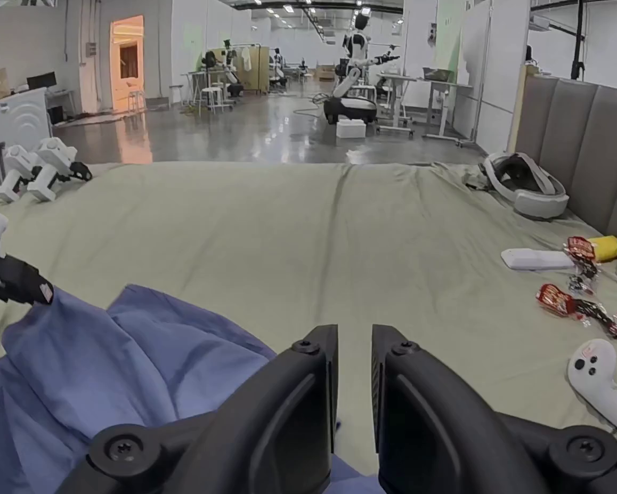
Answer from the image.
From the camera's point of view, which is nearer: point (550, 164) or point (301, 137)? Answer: point (550, 164)
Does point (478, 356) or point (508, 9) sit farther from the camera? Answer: point (508, 9)
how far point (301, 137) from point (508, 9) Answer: 103.0 inches
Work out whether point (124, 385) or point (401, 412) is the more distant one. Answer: point (124, 385)
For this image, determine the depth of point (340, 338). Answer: 14.0 inches
